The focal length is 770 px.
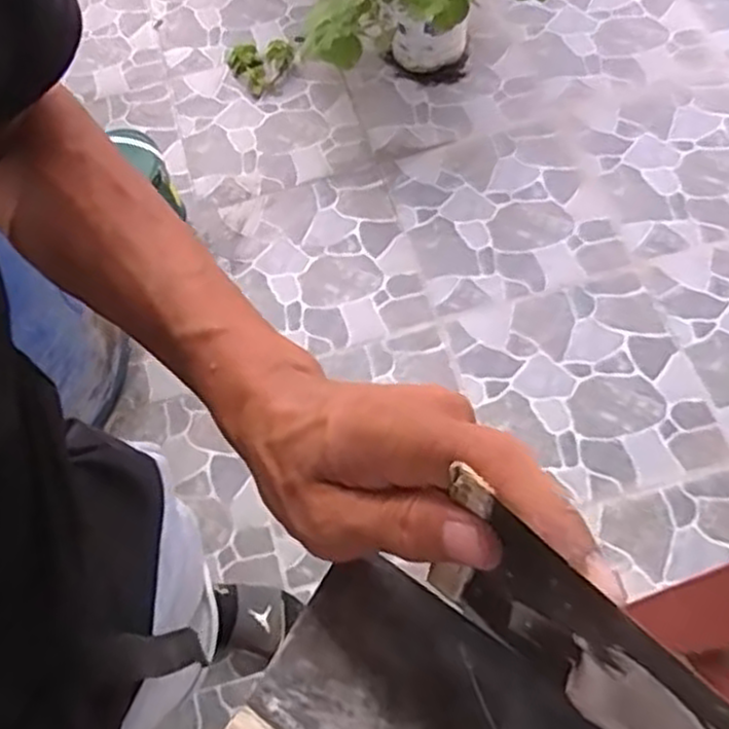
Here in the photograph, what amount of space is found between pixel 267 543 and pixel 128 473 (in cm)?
84.4

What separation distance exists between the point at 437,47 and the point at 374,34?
0.531ft

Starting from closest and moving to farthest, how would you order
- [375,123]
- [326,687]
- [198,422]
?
1. [326,687]
2. [198,422]
3. [375,123]

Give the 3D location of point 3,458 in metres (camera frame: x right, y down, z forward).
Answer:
(-0.149, 0.038, 0.314)

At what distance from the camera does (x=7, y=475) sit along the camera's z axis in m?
0.319

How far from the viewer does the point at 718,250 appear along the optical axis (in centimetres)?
147.4

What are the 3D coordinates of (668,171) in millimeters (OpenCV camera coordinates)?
(589, -380, 1528)

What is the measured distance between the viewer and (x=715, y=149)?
5.093 ft

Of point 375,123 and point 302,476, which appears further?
point 375,123

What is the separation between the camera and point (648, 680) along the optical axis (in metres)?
0.209

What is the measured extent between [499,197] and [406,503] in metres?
1.356

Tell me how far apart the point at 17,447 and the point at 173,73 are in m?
1.502

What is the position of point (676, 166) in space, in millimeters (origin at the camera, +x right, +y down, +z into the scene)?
(603, -390, 1529)

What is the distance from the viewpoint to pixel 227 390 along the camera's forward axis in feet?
1.027

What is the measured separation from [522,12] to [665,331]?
0.752 metres

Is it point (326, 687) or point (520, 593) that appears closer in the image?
point (520, 593)

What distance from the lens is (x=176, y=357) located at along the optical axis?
33.1 centimetres

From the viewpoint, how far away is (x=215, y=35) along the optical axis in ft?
5.410

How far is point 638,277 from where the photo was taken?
1453mm

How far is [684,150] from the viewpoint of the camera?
1.542m

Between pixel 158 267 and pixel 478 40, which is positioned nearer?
pixel 158 267

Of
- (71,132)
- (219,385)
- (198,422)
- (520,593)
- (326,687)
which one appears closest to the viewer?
(520,593)

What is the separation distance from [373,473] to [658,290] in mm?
1320
